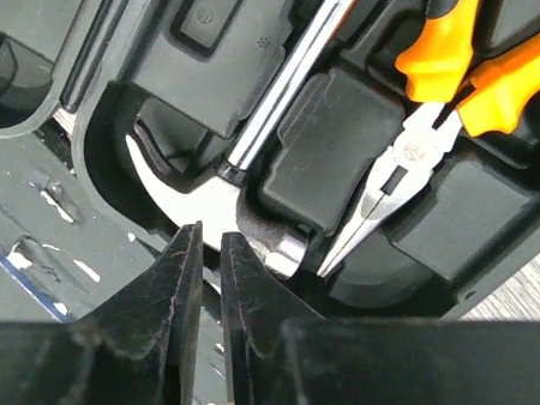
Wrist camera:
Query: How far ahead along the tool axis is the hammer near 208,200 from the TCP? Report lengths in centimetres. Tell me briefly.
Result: 2.7 centimetres in the pointing direction.
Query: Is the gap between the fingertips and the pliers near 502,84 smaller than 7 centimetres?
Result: Nope.
